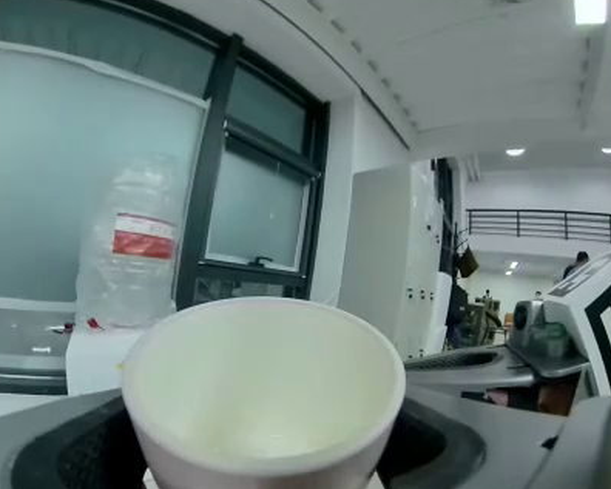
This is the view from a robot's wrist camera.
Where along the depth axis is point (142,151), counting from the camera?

36.5 inches or so.

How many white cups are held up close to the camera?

There is one white cup close to the camera.

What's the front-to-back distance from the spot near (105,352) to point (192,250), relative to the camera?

Depth difference is 27.0 inches.

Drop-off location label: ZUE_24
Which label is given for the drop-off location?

The label is ZUE_24.

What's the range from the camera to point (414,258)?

About 54.1 inches.

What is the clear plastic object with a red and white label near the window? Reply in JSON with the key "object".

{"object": "water bottle"}

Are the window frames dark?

Yes, they are dark.

